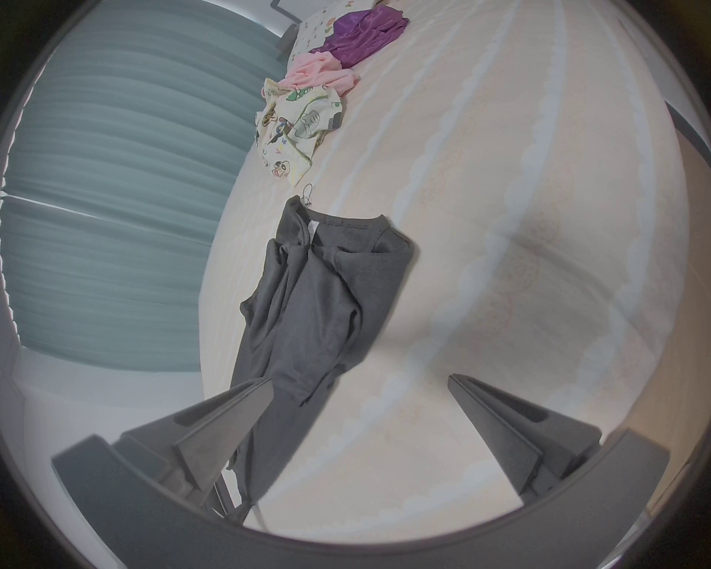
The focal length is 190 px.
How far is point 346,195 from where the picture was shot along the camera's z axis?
0.612ft

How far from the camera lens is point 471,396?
64 millimetres

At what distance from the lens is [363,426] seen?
4.87 inches

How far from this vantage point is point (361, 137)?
19.1 centimetres

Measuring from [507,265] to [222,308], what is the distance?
62.3 cm

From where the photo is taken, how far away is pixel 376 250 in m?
0.14

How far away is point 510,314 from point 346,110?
0.33 metres

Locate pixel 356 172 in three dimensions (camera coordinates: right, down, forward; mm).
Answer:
(1, -116, 183)

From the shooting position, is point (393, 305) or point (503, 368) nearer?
point (503, 368)

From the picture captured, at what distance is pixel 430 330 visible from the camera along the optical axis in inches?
4.29

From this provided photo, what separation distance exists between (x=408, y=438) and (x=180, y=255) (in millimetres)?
1859

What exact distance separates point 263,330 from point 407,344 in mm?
199

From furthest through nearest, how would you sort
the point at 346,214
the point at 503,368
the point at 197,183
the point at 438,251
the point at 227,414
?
the point at 197,183, the point at 346,214, the point at 438,251, the point at 503,368, the point at 227,414

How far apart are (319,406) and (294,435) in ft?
0.22

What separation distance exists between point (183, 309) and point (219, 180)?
1.23 meters

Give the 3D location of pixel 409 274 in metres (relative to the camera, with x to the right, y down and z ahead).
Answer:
(0.036, -0.007, 0.125)

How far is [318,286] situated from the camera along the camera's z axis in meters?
0.16

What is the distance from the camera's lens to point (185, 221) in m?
1.12

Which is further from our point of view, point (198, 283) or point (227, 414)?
point (198, 283)

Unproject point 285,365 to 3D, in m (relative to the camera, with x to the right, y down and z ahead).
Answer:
(-0.073, 0.083, 0.183)

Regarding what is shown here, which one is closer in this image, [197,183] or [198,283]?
[197,183]

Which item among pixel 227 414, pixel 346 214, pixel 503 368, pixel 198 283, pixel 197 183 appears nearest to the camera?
pixel 227 414

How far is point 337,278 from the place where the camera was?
0.15m
